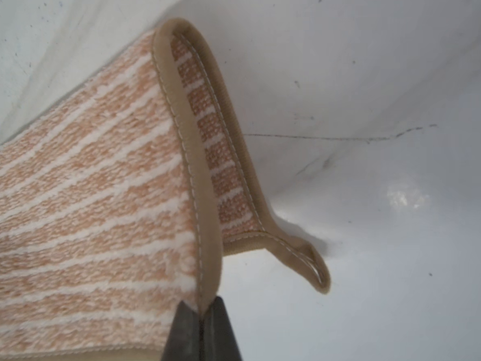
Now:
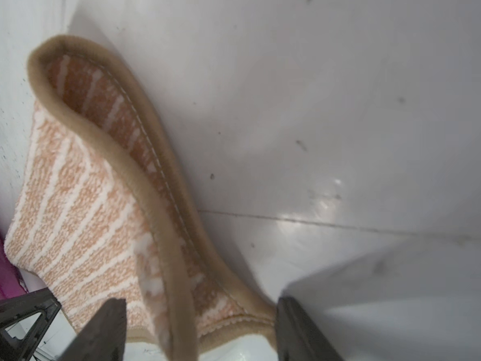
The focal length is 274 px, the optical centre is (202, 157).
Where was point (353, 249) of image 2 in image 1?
[313, 153]
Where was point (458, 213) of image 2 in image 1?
[369, 125]
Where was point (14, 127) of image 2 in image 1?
[1, 49]
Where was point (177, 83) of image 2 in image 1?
[219, 31]
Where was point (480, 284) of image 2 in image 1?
[373, 166]
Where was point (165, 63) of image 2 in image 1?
[213, 16]
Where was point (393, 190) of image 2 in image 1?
[341, 112]
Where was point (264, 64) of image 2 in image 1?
[285, 29]
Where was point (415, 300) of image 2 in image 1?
[341, 183]
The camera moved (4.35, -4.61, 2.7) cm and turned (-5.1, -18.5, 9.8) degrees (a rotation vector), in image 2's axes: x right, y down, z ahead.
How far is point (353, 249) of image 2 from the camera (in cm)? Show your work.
Same point in image 1: (313, 153)
Lens distortion: small, but non-square pixels can throw off triangulation
Depth ≈ 7.3 cm
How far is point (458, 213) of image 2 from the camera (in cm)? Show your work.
Same point in image 1: (369, 125)
Lens distortion: small
Corrected for the turn = (369, 125) rotated by (5.1, 18.5, -9.8) degrees = (519, 38)
Parallax in y = 38 − 213 = -175 px
Pixels from centre = 38 − 157 = -119 px
Depth = (focal length × move down − pixels from centre × move ahead) / parallax = (274 × (-4.61) − (-119) × 2.7) / (-175) = (-1263.14 − (-321.3)) / (-175) = -941.84 / (-175) = 5.4 cm
